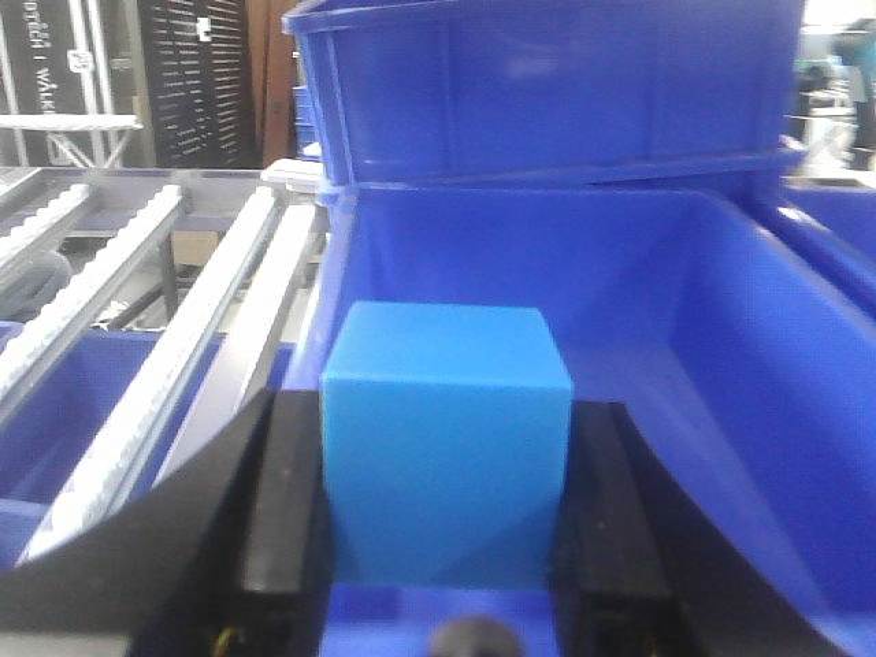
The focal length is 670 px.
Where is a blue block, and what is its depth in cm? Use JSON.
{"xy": [448, 397], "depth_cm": 9.6}
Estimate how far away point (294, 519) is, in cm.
9.1
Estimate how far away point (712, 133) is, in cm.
64.1
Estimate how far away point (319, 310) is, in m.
0.427
